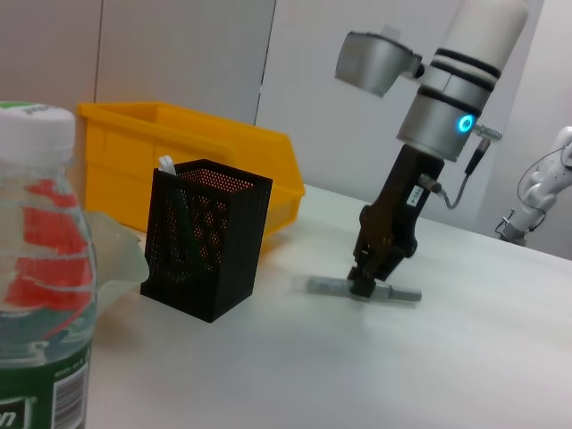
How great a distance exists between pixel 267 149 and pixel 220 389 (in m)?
0.335

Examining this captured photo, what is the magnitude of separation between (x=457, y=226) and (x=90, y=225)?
0.630 metres

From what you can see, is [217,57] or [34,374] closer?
[34,374]

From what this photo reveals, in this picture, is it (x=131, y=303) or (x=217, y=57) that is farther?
(x=217, y=57)

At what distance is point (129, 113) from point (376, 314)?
35.7 cm

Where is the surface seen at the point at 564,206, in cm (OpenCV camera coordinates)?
(121.0, -4.6, 234.2)

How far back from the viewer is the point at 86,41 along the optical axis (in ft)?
1.801

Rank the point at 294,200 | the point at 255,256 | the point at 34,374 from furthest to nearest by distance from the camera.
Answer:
the point at 294,200, the point at 255,256, the point at 34,374

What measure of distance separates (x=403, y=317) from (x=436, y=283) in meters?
0.116

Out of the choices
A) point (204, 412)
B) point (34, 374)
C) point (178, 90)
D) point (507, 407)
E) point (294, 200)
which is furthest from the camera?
point (178, 90)

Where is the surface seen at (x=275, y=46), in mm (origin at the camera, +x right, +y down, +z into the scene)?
(-7, -288, 921)

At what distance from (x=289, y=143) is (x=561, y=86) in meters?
2.090

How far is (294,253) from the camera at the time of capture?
0.616 m

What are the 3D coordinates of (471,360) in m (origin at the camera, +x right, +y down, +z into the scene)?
(0.159, 0.120, 0.457)

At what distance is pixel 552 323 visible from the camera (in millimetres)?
561

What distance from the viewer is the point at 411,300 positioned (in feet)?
1.763

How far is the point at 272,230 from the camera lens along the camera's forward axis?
0.584m

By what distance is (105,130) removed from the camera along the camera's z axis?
0.563 m

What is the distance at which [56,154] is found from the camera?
0.682 ft

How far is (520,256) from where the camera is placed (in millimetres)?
766

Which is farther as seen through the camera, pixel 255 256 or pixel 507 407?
pixel 255 256

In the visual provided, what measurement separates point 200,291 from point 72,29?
293 mm

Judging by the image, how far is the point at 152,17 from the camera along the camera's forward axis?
63.2 centimetres
